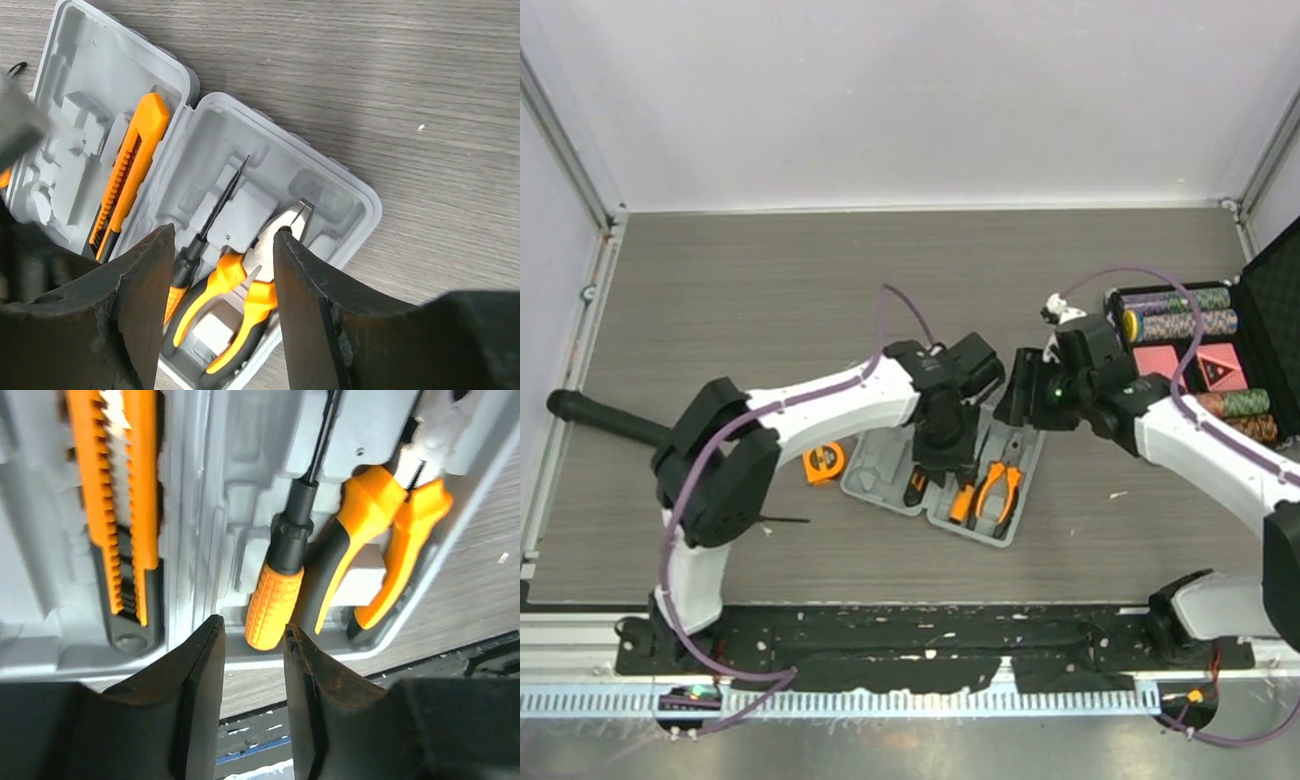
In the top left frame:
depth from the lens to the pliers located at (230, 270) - 22 centimeters.
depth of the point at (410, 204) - 20 centimeters.
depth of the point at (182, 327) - 24 centimeters.
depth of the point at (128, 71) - 24 centimeters.
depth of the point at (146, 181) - 23 centimeters.
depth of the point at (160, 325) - 12 centimeters.
